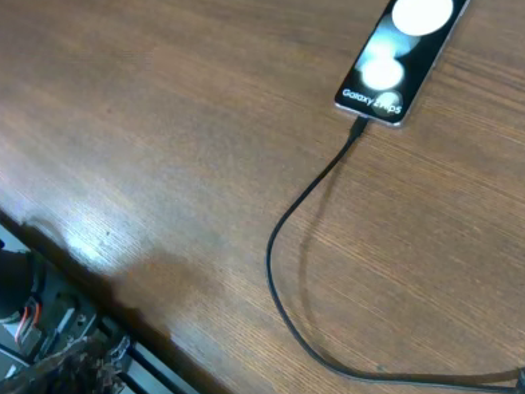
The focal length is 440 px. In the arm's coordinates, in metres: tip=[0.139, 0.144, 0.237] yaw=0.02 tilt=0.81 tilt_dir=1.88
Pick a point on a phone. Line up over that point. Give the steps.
Phone: at (427, 3)
Going straight down, the gripper lands at: (419, 360)
Gap right in the picture ≈ 0.029 m
Gap up in the picture ≈ 0.323 m
Picture right, in the arm's axes = (cos(yaw), sin(yaw)) = (cos(0.02), sin(0.02)) = (1.000, 0.020)
Picture up, in the arm's axes = (-sin(yaw), cos(yaw)) = (-0.020, 1.000)
Move = gap right · picture right + gap up · picture up = 0.029 · (1.000, 0.020) + 0.323 · (-0.020, 1.000) = (0.023, 0.324) m
Goal = tip + move = (0.139, 0.144) + (0.023, 0.324) = (0.162, 0.468) m
Length of the move = √(0.023² + 0.324²) = 0.325 m
Lined up already (within 0.02 m)? 0.325 ≥ 0.02, so no
